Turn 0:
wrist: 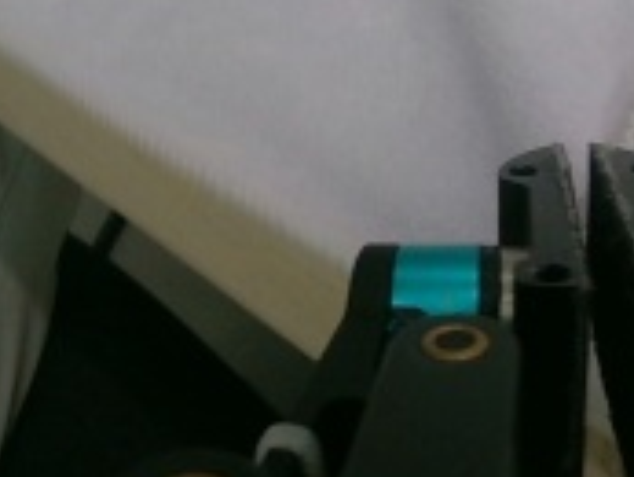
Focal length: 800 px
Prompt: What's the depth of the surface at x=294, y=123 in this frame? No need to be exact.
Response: 6 inches

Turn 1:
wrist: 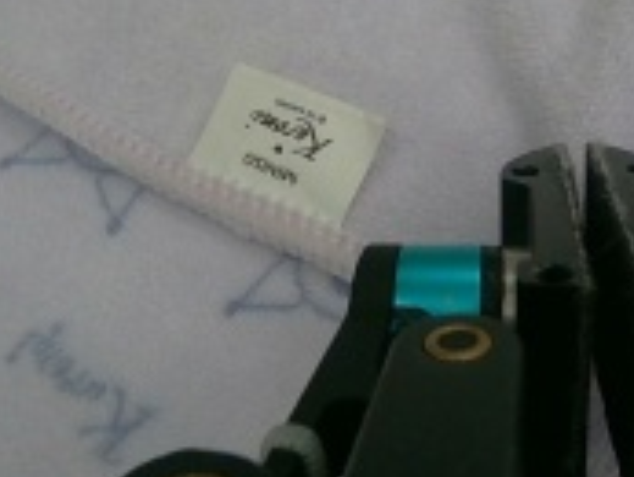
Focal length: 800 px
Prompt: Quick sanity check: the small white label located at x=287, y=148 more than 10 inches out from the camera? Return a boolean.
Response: false

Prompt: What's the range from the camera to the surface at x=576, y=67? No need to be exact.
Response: 5 inches

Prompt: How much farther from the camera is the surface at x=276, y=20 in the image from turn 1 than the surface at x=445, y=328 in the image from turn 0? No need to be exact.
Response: 3 inches

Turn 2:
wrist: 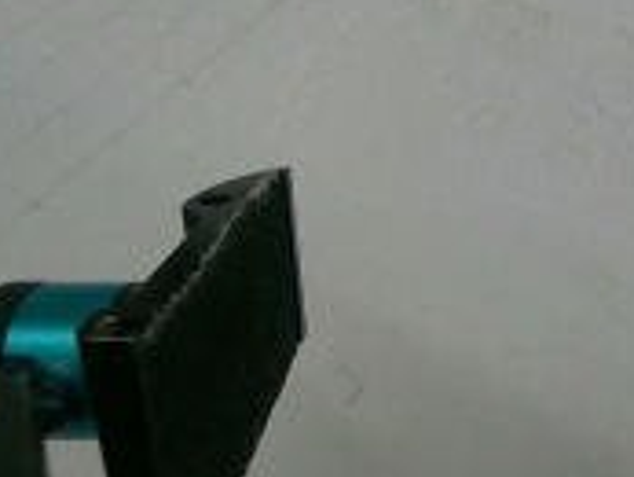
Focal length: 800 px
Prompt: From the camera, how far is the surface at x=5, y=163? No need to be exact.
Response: 9 inches

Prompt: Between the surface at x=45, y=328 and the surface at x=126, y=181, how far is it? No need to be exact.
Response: 5 inches

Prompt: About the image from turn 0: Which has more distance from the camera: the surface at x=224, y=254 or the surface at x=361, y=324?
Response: the surface at x=224, y=254

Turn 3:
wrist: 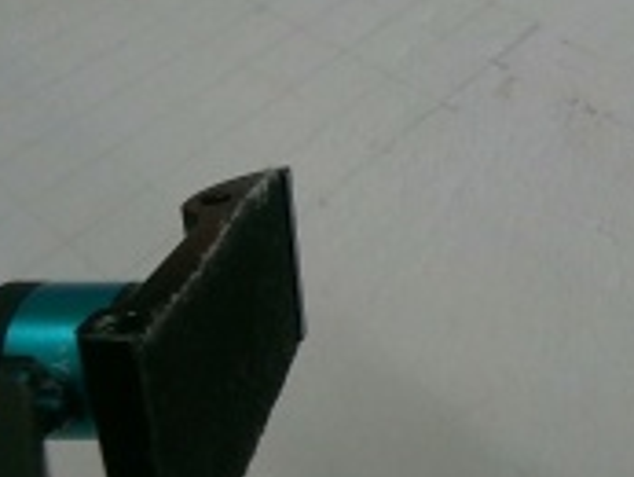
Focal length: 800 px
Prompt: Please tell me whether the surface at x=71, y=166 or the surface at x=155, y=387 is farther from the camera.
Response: the surface at x=71, y=166

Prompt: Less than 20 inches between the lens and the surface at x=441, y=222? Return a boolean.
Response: true

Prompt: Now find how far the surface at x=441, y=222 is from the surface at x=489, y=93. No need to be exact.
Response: 2 inches

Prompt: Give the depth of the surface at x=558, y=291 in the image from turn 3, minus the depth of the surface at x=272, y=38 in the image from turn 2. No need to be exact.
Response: -2 inches

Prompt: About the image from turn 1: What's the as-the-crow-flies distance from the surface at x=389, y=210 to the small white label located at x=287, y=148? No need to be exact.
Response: 1 inch

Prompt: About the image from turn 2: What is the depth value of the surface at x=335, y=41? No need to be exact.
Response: 9 inches

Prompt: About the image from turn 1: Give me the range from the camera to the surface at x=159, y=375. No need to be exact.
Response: 5 inches

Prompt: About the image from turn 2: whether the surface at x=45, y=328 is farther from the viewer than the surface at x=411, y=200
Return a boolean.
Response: false

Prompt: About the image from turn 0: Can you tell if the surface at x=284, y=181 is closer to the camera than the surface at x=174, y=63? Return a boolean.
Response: true

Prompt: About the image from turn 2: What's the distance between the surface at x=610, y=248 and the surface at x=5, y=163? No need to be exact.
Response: 6 inches

